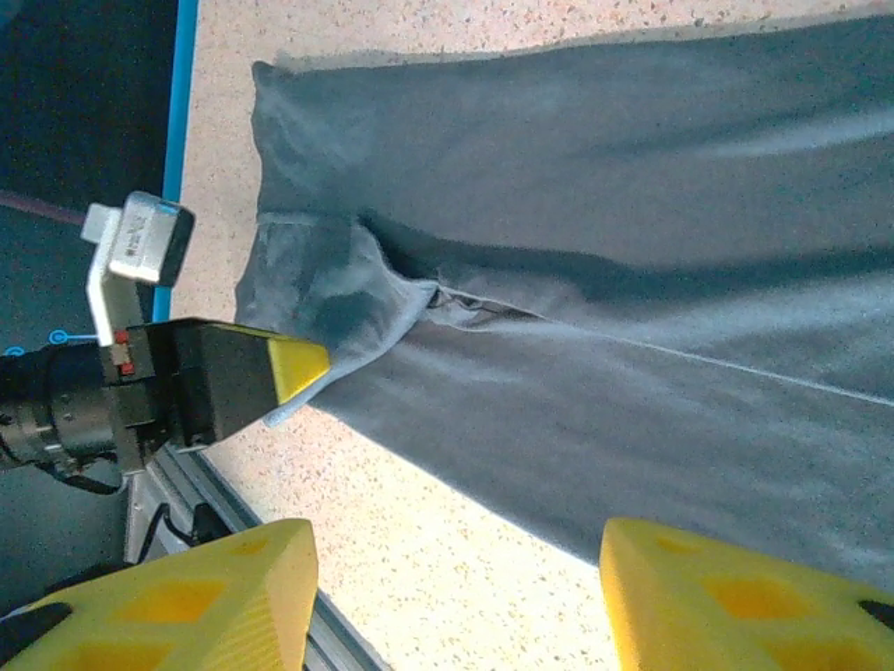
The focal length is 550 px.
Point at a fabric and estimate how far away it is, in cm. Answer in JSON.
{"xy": [591, 276], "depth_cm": 25.0}
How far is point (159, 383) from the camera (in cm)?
26.1
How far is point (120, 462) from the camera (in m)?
0.247
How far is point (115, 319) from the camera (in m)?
0.260
